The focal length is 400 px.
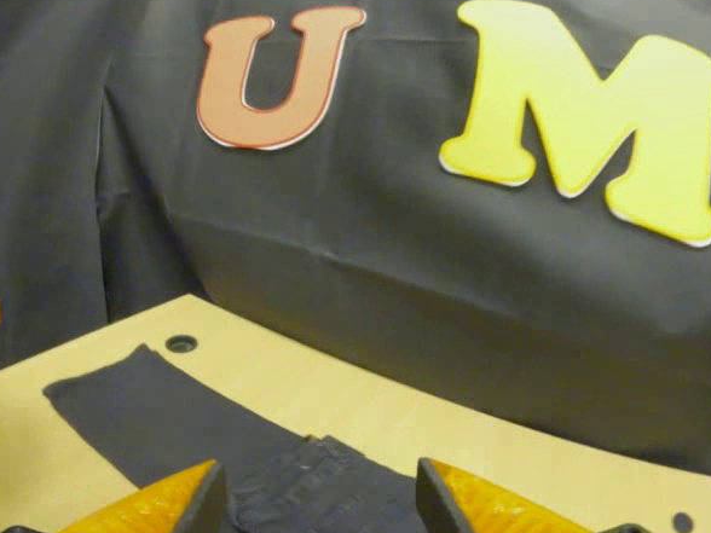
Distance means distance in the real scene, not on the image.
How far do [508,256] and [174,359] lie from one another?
50.7 cm

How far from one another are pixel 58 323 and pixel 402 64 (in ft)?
3.027

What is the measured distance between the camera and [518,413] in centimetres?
51.3

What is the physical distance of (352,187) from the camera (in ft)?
1.849

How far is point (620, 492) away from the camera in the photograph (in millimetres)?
363

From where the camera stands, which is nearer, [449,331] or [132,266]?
[449,331]

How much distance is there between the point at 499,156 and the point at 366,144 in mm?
190

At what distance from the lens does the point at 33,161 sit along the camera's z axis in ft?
1.945

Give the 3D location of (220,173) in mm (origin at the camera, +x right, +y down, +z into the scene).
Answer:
(-237, -196, 655)

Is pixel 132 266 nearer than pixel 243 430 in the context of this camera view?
No

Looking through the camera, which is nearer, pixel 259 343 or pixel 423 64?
pixel 423 64

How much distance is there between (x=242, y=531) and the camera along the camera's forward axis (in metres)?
0.263

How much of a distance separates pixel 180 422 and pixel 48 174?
68.1cm

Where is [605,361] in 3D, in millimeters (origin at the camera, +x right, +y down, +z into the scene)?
(344, 134, 436)

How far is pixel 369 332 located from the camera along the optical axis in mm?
597

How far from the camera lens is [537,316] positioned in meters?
0.472

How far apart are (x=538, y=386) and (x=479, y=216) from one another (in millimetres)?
281

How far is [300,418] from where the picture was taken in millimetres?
468

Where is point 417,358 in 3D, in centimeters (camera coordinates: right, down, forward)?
(9.6, 15.5, 56.8)

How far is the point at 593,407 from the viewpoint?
1.492 ft

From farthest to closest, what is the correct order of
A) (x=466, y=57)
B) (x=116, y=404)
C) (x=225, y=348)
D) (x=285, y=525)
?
(x=225, y=348) → (x=466, y=57) → (x=116, y=404) → (x=285, y=525)

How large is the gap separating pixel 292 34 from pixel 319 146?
25.6cm

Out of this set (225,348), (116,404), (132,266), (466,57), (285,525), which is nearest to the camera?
(285,525)
